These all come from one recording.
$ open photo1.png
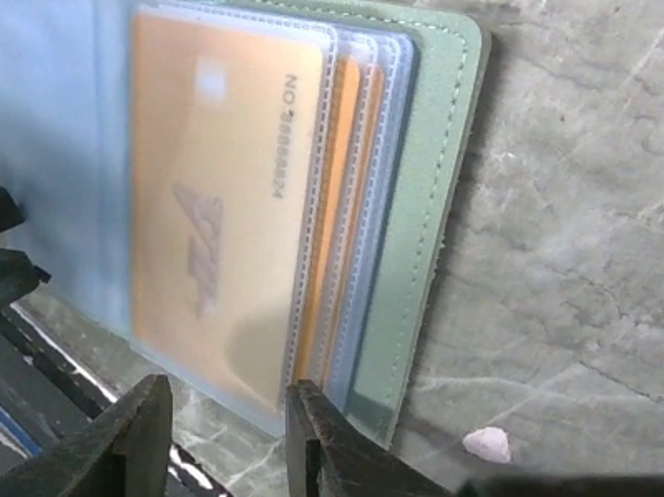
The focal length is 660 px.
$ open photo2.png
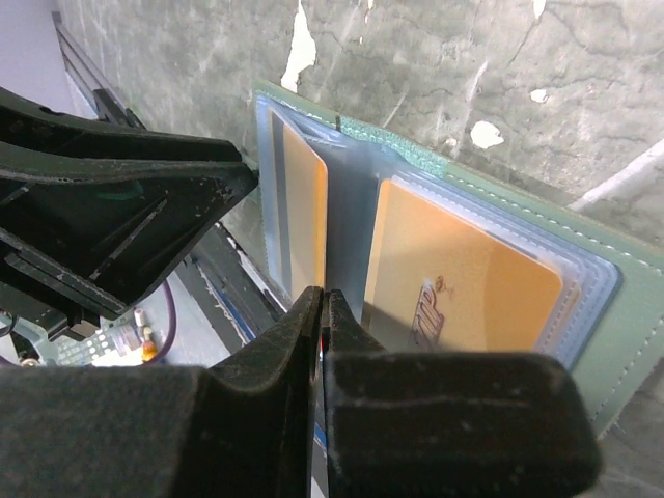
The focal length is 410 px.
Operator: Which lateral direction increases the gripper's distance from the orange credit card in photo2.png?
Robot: left
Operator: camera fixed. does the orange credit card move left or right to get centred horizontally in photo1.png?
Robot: right
